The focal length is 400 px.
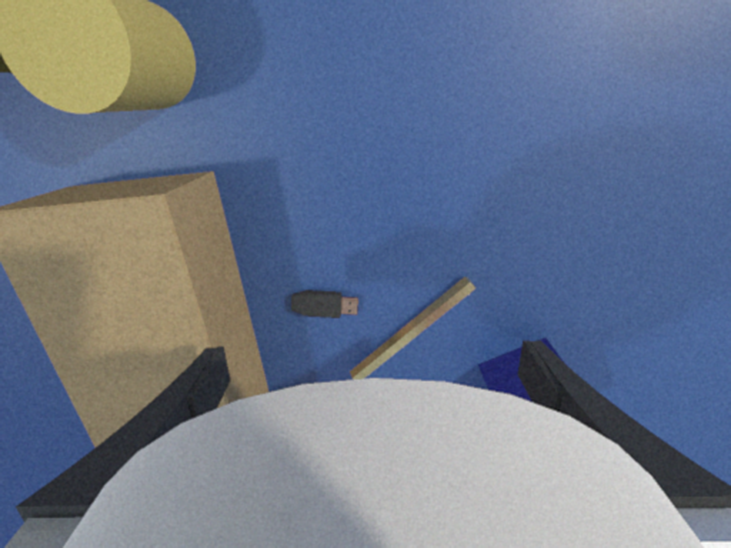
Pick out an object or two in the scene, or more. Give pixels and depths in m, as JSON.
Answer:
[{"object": "box", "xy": [130, 290], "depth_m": 0.124}, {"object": "cylinder", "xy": [97, 53], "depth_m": 0.098}, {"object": "plug", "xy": [323, 304], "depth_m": 0.166}]

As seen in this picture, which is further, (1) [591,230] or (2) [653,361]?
(2) [653,361]

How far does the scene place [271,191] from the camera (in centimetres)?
15.2

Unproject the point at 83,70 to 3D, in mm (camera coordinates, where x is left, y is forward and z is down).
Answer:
(71, 100, -51)

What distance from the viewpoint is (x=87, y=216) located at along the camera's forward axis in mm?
115

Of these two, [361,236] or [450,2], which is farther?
[361,236]

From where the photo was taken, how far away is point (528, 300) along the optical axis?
0.170 m

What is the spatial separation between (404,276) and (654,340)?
0.385ft

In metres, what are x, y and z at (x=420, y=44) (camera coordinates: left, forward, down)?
(-0.018, 0.132, -0.076)

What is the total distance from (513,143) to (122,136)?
5.60 inches

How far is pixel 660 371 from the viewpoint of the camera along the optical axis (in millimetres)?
185

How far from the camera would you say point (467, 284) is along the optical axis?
160 mm

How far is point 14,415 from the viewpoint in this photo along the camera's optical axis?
19.9cm

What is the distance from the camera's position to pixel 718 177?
0.488 ft

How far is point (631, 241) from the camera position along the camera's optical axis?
0.523 ft

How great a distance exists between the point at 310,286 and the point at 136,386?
0.073 m

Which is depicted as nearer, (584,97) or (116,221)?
(116,221)

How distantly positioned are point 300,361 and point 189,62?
0.413 ft
